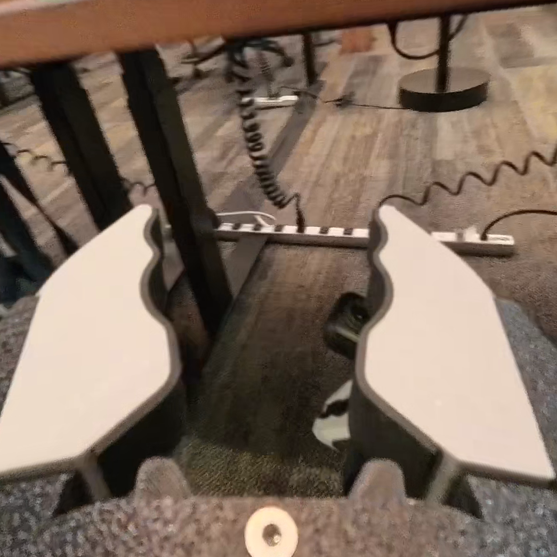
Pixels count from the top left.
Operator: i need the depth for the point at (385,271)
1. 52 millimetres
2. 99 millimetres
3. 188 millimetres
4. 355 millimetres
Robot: 2
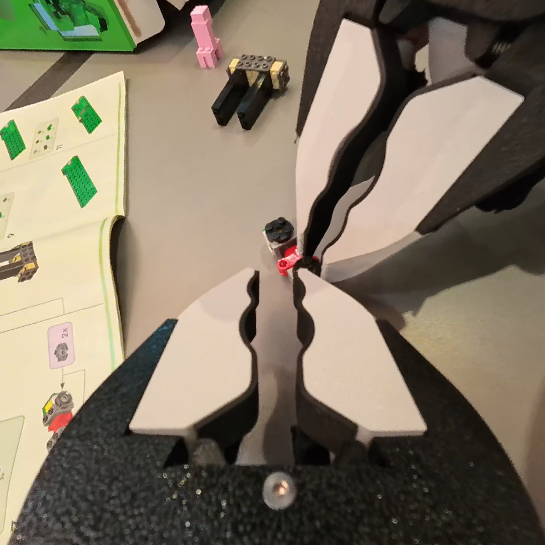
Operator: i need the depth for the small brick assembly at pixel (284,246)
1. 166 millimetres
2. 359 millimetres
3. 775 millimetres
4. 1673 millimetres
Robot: 1
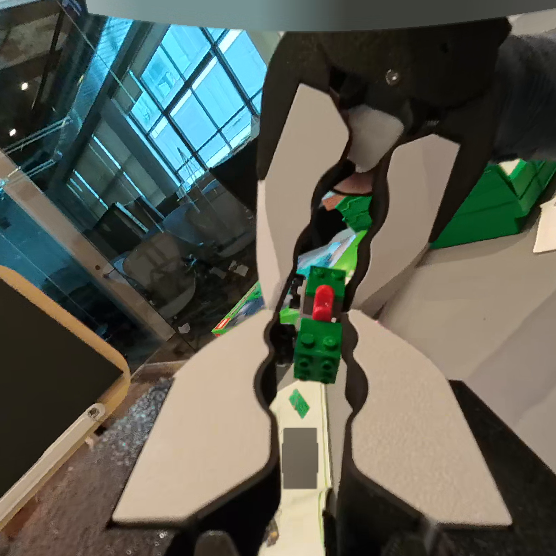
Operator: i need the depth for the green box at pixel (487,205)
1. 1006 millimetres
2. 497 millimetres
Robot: 2
